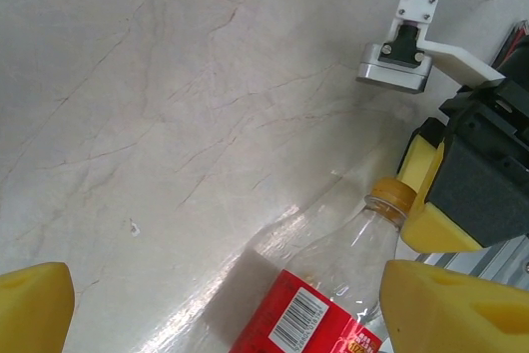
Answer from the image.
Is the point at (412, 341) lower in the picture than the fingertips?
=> Yes.
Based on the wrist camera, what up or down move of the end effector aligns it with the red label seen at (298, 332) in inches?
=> 4.6 inches down.
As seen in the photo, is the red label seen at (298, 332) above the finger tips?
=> No.
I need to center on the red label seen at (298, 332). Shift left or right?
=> Right.
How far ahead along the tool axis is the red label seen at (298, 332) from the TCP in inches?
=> ~3.0 inches.
